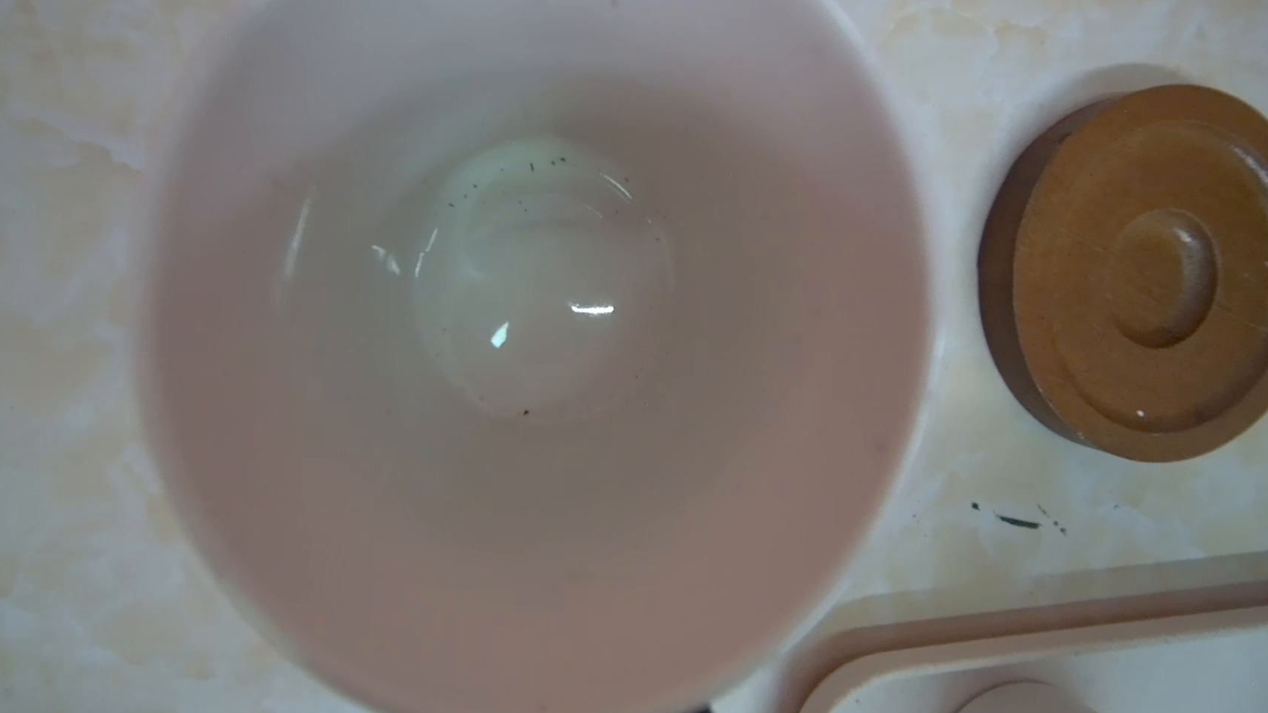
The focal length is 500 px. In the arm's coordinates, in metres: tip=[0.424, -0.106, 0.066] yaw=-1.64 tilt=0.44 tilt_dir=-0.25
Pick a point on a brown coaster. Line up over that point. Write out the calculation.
Brown coaster: pixel (1141, 277)
Where the gripper would land: (557, 465)
Error right in the picture ≈ 0.186 m
Error up in the picture ≈ 0.052 m
Picture right, in the arm's axes = (cos(yaw), sin(yaw)) = (cos(-1.64), sin(-1.64)) = (-0.069, -0.998)
Picture up, in the arm's axes = (-sin(yaw), cos(yaw)) = (0.998, -0.069)
Move = error right × picture right + error up × picture up = 0.186 × (-0.069, -0.998) + 0.052 × (0.998, -0.069) = (0.039, -0.189) m
Goal = tip + move = (0.424, -0.106) + (0.039, -0.189) = (0.463, -0.295) m
Distance to move = √(0.039² + (-0.189)²) = 0.193 m
Lined up already (within 0.02 m)? 0.193 ≥ 0.02, so no
